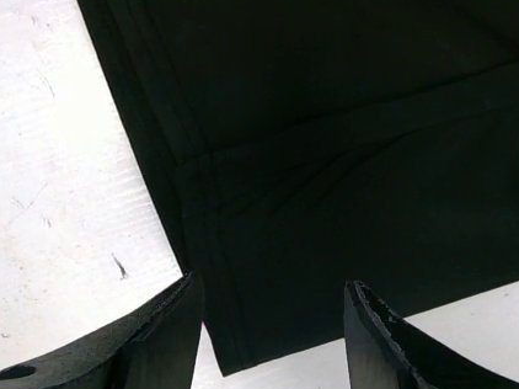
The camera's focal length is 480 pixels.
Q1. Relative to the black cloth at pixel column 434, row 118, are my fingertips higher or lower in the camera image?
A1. The fingertips are lower in the camera image.

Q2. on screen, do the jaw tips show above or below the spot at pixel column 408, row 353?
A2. The jaw tips appear above the spot at pixel column 408, row 353 in the photo.

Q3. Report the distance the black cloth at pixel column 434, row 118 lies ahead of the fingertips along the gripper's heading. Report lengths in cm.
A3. Roughly 11.1 cm ahead of the tips.

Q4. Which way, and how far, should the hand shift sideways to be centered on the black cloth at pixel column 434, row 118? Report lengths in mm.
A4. 74 mm right.

